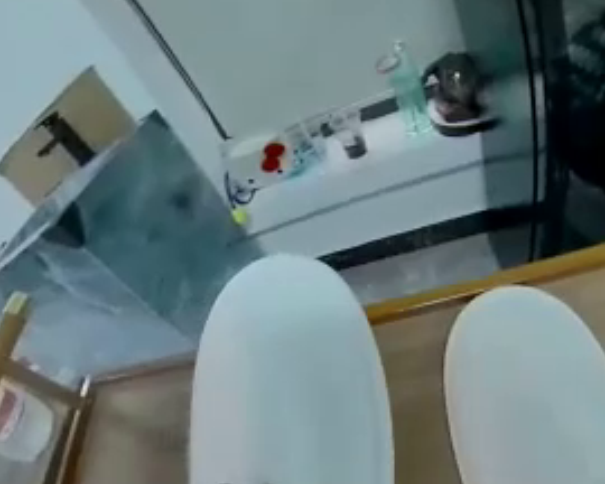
(1) Pick the nearer of point (512, 57) and point (476, 240).
Solution: Point (512, 57), by the look of it.
(2) What's the camera depth reading for point (334, 187)?
Solution: That's 108.7 centimetres.
(3) How far from the camera would you say point (81, 283) is?
Solution: Point (81, 283) sits about 58.0 centimetres away.
(4) Point (97, 317) is how far from the camera?
Solution: Roughly 64.9 centimetres.
(5) Work out how far point (79, 370) is from the camera's viewpoint.
Solution: Point (79, 370) sits about 83.2 centimetres away.
(6) Give me the range from the camera to point (455, 135).
Solution: Depth: 96.4 centimetres.
(7) Distance from point (334, 187) to point (79, 370)?
Solution: About 98.3 centimetres, straight-line.
(8) What's the as-the-crow-flies distance from point (97, 317) to point (455, 135)?
Solution: Roughly 105.3 centimetres.
